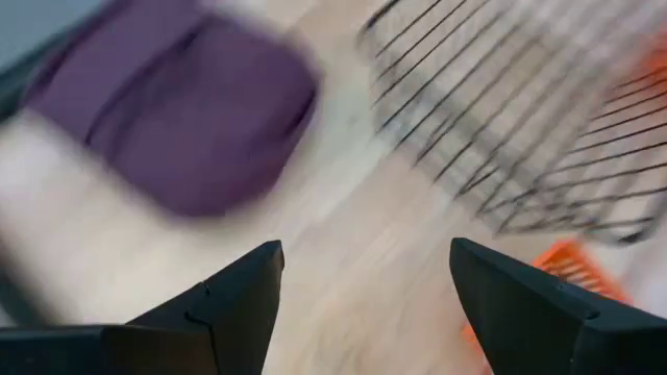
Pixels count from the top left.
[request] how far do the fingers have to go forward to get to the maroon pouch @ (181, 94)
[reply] 200 mm
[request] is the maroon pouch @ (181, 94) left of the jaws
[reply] yes
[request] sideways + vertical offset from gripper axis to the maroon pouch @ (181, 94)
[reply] left 143 mm, then up 35 mm
